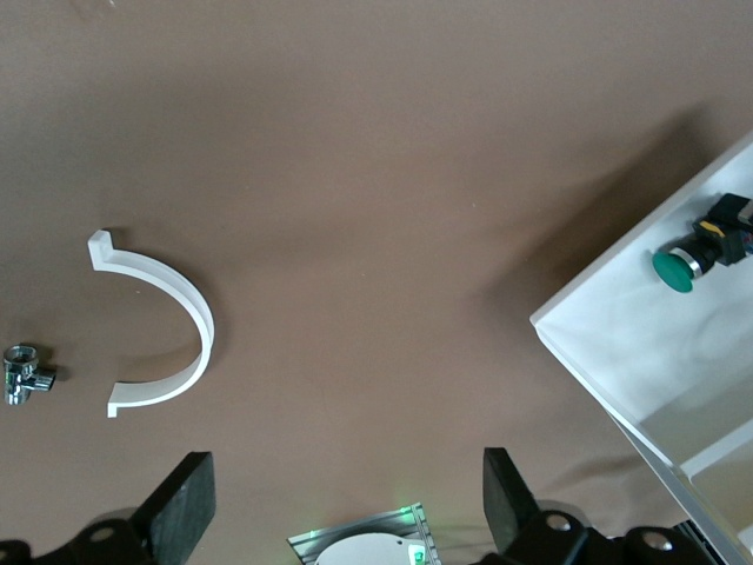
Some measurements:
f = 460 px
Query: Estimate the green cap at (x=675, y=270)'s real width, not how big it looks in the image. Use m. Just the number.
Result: 0.022
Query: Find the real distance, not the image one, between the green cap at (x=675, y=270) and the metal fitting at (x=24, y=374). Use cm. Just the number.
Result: 56.5
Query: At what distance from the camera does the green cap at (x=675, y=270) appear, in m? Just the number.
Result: 0.354
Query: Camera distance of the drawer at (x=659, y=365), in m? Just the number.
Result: 0.446
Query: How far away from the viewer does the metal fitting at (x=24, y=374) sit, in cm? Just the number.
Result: 41.0
